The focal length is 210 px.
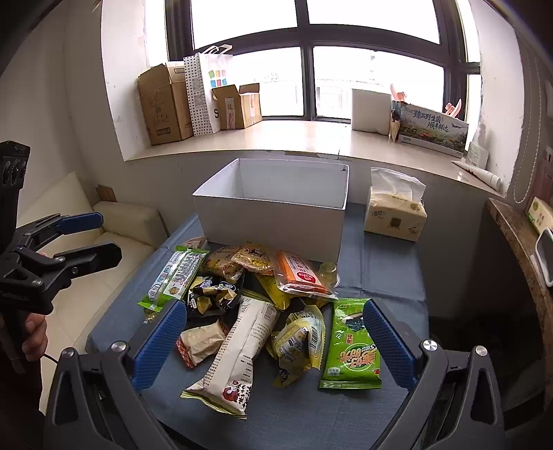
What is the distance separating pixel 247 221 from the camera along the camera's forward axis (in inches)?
15.17

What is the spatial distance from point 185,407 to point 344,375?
0.214 metres

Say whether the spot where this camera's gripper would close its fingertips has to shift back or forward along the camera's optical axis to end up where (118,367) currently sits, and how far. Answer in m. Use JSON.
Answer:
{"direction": "back", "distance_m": 0.079}

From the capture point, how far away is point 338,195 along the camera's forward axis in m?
0.501

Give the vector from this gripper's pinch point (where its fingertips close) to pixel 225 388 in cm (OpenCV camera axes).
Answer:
(-5.1, 12.3, 5.4)

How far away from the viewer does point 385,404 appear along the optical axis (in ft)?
0.603

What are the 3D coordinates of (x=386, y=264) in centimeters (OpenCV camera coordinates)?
(22.2, 4.9, 36.8)

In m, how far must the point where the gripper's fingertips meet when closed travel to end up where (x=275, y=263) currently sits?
0.199

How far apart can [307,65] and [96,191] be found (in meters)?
1.437

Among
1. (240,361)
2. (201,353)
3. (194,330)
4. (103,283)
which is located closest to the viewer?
(240,361)

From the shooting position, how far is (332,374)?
0.725ft

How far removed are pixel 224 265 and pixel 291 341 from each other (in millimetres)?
190

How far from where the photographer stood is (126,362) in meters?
0.057

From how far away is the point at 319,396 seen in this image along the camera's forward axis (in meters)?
0.212

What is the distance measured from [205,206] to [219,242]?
0.093m

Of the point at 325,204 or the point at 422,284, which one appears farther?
the point at 325,204

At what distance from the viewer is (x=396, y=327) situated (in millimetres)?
77

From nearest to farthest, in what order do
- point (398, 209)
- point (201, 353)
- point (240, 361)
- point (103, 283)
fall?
point (240, 361)
point (201, 353)
point (398, 209)
point (103, 283)

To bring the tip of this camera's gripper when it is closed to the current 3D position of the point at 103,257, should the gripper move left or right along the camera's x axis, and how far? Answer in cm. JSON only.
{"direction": "left", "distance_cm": 11.7}

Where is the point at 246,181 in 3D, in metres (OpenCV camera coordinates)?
(-0.071, -0.159, 0.568)

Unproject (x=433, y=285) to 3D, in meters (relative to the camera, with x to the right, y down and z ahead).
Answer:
(0.589, 0.167, 0.603)

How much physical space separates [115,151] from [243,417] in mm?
1093

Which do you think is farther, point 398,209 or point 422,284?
point 398,209

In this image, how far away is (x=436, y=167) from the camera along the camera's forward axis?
440 millimetres

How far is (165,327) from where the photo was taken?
0.084 metres

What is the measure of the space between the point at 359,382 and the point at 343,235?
0.306m

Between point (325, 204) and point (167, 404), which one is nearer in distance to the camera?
point (167, 404)
